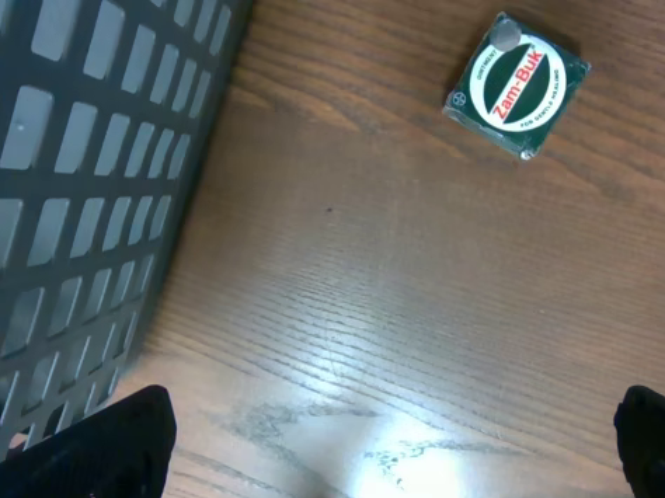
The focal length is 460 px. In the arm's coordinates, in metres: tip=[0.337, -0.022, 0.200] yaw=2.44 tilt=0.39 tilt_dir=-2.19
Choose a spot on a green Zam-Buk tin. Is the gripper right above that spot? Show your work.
Green Zam-Buk tin: at (509, 97)
Going straight down, the gripper lands at: (400, 283)
Gap right in the picture ≈ 0.064 m
Gap up in the picture ≈ 0.115 m
Picture right, in the arm's axes = (cos(yaw), sin(yaw)) = (cos(2.44), sin(2.44)) = (-0.764, 0.645)
Picture up, in the arm's axes = (-sin(yaw), cos(yaw)) = (-0.645, -0.764)
Move = gap right × picture right + gap up × picture up = 0.064 × (-0.764, 0.645) + 0.115 × (-0.645, -0.764) = (-0.123, -0.047) m
Goal = tip + move = (0.337, -0.022) + (-0.123, -0.047) = (0.214, -0.069) m
Length of the move = √((-0.123)² + (-0.047)²) = 0.132 m
Lined up (within 0.02 m)? 0.132 ≥ 0.02, so no
